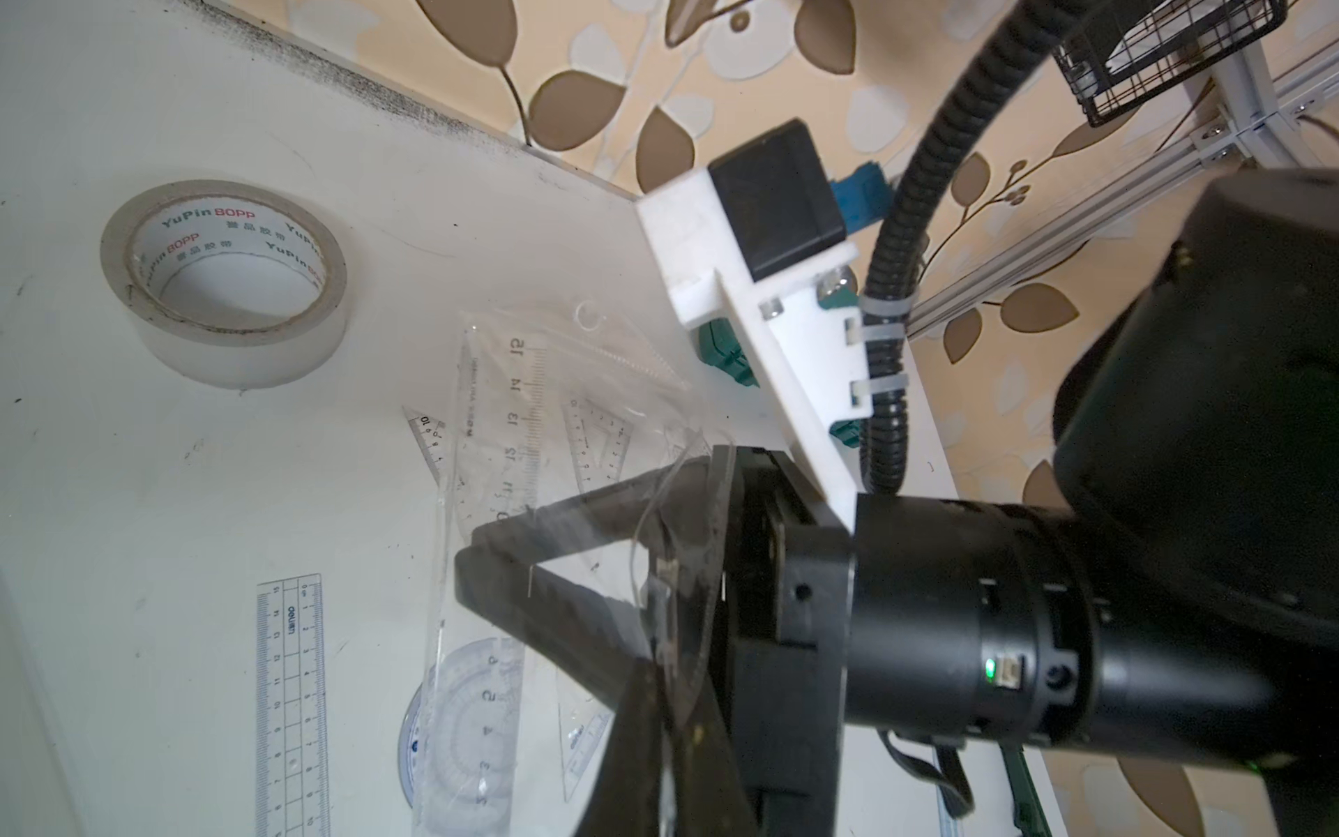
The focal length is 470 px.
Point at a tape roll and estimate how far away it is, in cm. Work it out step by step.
Location: (230, 344)
Endpoints: (223, 181), (223, 387)
Size in pixels = 387 - 181 = 206 px
Actual size ≈ 10.6 cm
Depth = focal length * actual size / size in pixels = 470 * 10.6 / 206 = 24.2 cm
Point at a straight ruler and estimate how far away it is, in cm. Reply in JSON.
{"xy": [290, 640], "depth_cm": 23.8}
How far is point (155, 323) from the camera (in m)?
0.218
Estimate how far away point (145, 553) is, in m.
0.222
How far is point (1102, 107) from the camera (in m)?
0.326
